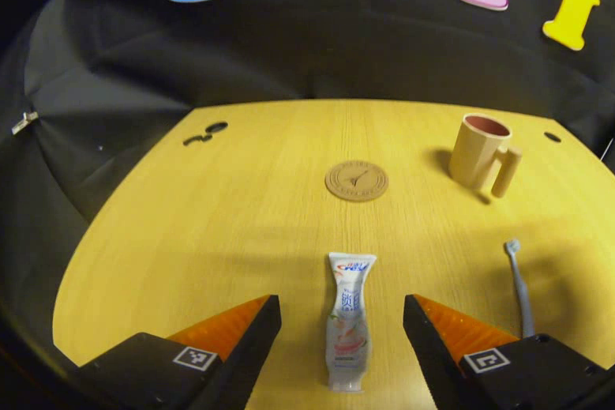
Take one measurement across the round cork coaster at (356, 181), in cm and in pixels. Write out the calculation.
True size ≈ 9.3 cm
Edge pixels: (324, 181), (388, 181)
Size in pixels = 388 - 324 = 64 px
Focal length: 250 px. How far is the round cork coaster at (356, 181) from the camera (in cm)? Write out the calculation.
Depth = focal length · true size / size in pixels = 250 · 9.3 / 64 = 36.3 cm
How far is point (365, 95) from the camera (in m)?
0.571
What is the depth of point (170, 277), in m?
0.223
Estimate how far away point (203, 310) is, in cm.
20.0
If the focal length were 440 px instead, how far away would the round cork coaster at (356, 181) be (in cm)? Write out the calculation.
Depth = focal length · true size / size in pixels = 440 · 9.3 / 64 = 63.9 cm
